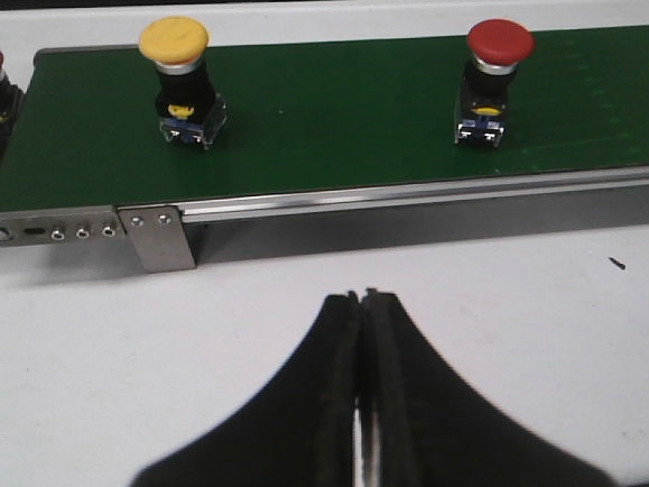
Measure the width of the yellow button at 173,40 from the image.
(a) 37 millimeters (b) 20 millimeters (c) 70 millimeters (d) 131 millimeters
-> (a) 37 millimeters
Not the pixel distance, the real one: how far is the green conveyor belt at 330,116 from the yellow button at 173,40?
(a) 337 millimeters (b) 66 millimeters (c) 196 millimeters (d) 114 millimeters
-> (d) 114 millimeters
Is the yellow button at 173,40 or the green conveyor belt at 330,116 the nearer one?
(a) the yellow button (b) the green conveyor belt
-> (a) the yellow button
